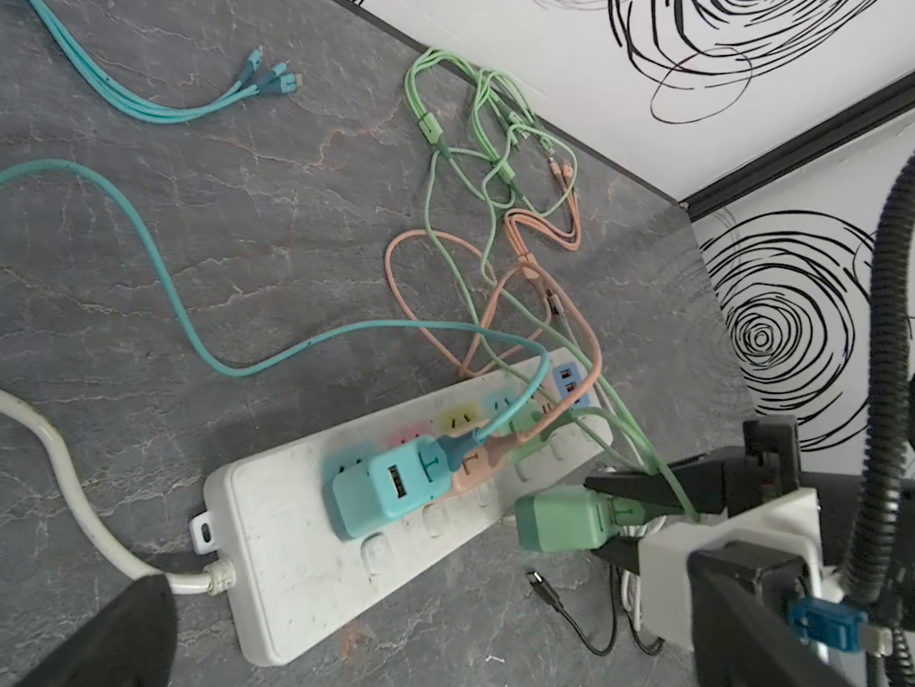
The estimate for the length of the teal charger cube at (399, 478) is 6 cm.
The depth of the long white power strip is 24 cm.
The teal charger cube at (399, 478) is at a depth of 24 cm.
